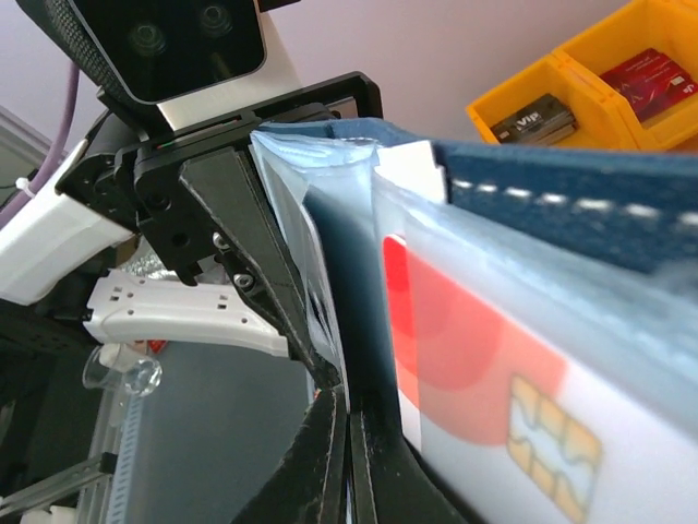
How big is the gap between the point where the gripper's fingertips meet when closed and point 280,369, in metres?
0.522

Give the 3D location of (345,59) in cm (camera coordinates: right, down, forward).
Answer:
(-0.1, -26.4, 56.6)

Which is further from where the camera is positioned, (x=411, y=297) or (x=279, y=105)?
(x=279, y=105)

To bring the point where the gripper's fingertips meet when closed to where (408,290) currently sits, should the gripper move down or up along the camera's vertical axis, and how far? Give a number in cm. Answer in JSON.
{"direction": "up", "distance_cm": 2.9}

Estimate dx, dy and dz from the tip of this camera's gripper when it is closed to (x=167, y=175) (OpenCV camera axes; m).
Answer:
(-0.059, -0.061, 0.045)

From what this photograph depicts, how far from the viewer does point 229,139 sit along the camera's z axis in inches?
5.59

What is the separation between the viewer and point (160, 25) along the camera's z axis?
11.6 cm

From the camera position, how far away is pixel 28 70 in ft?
1.804

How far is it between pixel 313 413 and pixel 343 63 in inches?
22.49

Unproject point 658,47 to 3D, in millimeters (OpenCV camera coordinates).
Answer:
(381, -258, 518)

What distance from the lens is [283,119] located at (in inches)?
5.98

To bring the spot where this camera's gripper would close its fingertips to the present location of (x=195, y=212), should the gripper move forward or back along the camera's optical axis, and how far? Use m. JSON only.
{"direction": "forward", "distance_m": 0.056}

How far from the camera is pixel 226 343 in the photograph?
0.425 meters

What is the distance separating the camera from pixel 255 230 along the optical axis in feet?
0.409

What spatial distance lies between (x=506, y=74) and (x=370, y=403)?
0.648 meters

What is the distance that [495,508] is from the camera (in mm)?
66

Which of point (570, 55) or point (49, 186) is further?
point (570, 55)

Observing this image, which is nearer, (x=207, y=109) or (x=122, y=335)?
(x=207, y=109)

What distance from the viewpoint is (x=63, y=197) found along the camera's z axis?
10.19 inches

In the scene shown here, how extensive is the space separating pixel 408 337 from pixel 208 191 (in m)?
0.085

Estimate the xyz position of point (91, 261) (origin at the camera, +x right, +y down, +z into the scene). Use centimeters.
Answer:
(-24.9, 0.3, 41.7)

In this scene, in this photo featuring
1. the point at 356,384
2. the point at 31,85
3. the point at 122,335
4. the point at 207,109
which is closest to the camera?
the point at 356,384

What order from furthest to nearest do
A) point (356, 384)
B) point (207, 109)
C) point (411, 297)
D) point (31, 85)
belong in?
point (31, 85) > point (207, 109) > point (356, 384) > point (411, 297)

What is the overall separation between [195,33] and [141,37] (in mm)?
15

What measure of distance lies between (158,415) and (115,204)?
53.9cm

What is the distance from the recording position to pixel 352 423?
0.252ft

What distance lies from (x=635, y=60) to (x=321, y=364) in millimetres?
624
